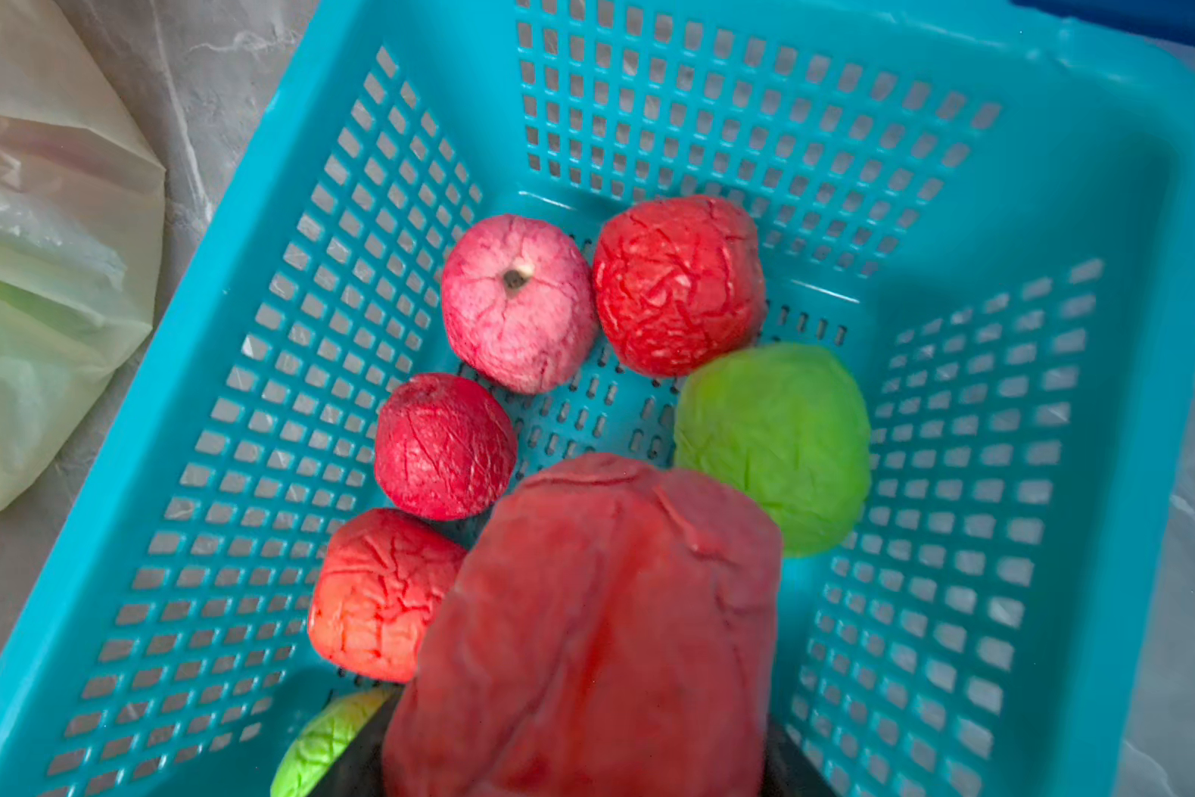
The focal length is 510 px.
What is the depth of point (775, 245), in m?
0.229
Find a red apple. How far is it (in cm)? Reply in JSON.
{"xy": [592, 655], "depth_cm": 7.5}
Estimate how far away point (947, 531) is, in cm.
16.2
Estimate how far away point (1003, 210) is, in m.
0.174
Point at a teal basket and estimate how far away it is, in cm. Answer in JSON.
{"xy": [1119, 301], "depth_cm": 13.5}
